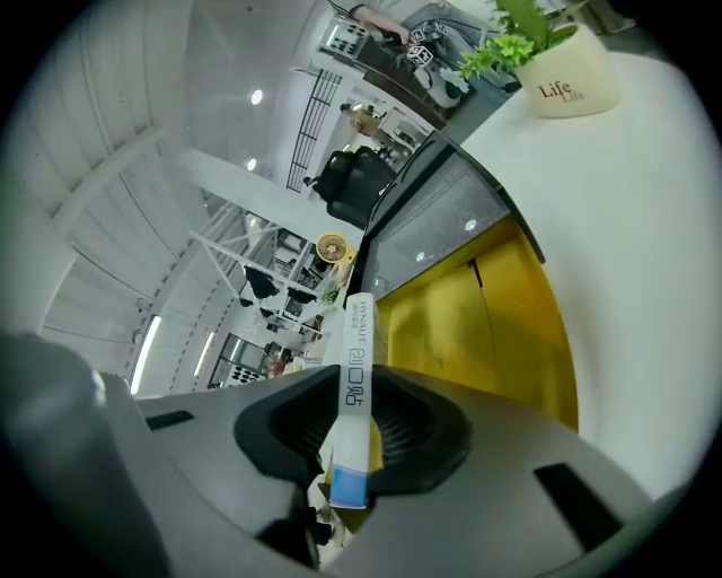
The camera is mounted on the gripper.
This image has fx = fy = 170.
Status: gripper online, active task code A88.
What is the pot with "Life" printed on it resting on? The pot is on a white table.
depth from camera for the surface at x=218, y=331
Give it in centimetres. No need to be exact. approximately 477 centimetres
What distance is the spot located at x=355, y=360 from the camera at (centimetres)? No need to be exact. approximately 10 centimetres
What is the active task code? A88
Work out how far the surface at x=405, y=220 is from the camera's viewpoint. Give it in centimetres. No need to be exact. approximately 21 centimetres
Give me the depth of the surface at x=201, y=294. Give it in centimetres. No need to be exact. approximately 302 centimetres
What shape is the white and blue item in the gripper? It is a long, narrow rectangular box shape.
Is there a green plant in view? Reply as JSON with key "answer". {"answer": "yes"}
